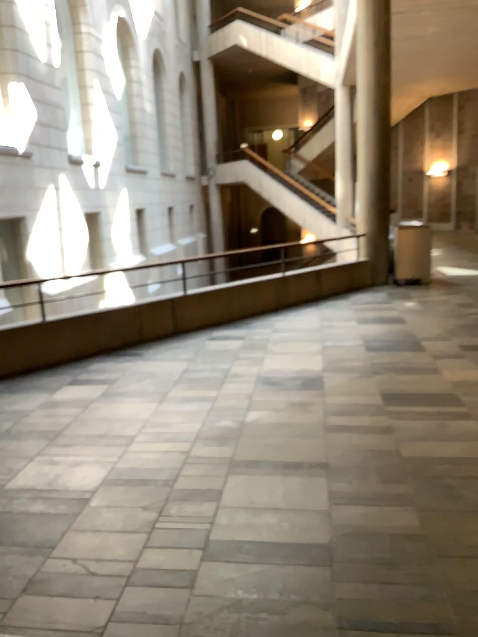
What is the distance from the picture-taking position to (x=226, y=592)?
2.26 meters

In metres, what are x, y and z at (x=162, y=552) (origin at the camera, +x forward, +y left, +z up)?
(2.55, 0.36, -1.15)

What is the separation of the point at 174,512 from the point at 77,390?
2.26 m

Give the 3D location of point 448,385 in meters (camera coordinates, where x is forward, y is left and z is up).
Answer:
(4.50, -1.77, -0.62)

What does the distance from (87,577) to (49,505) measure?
71 centimetres

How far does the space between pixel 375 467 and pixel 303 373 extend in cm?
182

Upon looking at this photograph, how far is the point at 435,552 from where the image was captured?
244 cm

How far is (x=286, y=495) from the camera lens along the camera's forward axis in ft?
9.75

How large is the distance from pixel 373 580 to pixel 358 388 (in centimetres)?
232

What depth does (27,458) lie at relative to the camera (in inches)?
140

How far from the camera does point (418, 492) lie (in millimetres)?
2922

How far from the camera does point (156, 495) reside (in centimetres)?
305

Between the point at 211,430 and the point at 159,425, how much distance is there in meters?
0.42

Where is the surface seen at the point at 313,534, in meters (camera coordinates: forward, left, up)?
(2.62, -0.37, -1.09)

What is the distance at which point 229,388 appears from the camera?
470 cm

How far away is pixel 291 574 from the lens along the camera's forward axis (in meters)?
2.35

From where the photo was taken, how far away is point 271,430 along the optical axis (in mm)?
3805
